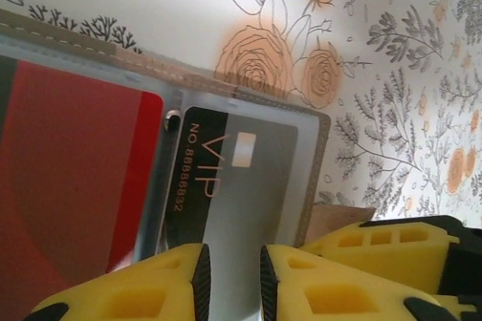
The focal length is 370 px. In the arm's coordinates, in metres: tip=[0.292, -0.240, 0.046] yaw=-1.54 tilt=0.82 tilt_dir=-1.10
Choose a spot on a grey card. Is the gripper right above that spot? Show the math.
Grey card: pixel (240, 182)
Where the gripper would land: (190, 238)
Error right in the picture ≈ 0.020 m
Error up in the picture ≈ 0.012 m
Picture right, in the arm's axes = (cos(yaw), sin(yaw)) = (cos(-1.54), sin(-1.54)) = (0.031, -1.000)
Picture up, in the arm's axes = (-sin(yaw), cos(yaw)) = (1.000, 0.031)
Move = error right * picture right + error up * picture up = 0.020 * (0.031, -1.000) + 0.012 * (1.000, 0.031) = (0.013, -0.020) m
Target = tip + move = (0.292, -0.240) + (0.013, -0.020) = (0.305, -0.260) m
Distance to move = sqrt(0.013^2 + (-0.020)^2) = 0.024 m
Lined up (within 0.02 m)? 0.024 >= 0.02, so no
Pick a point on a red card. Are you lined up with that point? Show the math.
Red card: pixel (45, 192)
Where the gripper would land: (190, 238)
Error right in the picture ≈ -0.037 m
Error up in the picture ≈ 0.022 m
Picture right, in the arm's axes = (cos(yaw), sin(yaw)) = (cos(-1.54), sin(-1.54)) = (0.031, -1.000)
Picture up, in the arm's axes = (-sin(yaw), cos(yaw)) = (1.000, 0.031)
Move = error right * picture right + error up * picture up = -0.037 * (0.031, -1.000) + 0.022 * (1.000, 0.031) = (0.021, 0.038) m
Target = tip + move = (0.292, -0.240) + (0.021, 0.038) = (0.313, -0.202) m
Distance to move = sqrt(0.021^2 + 0.038^2) = 0.043 m
Lined up (within 0.02 m)? 0.043 >= 0.02, so no
